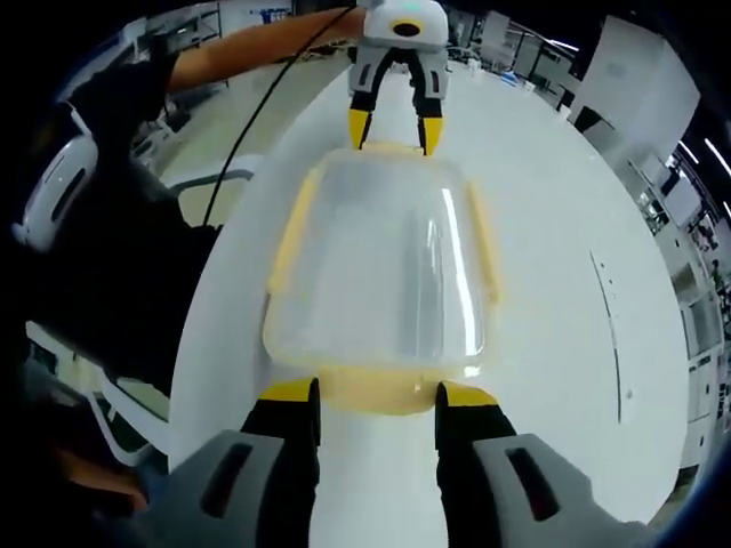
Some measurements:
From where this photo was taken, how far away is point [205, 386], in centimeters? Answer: Roughly 17.2 centimeters.
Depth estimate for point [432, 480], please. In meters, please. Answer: Roughly 0.154 meters.
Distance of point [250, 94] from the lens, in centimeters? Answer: Roughly 223.5 centimeters.
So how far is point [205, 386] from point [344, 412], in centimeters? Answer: Roughly 13.9 centimeters.
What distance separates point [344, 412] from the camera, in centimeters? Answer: Roughly 18.1 centimeters.
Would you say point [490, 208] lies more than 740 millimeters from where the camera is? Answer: No.
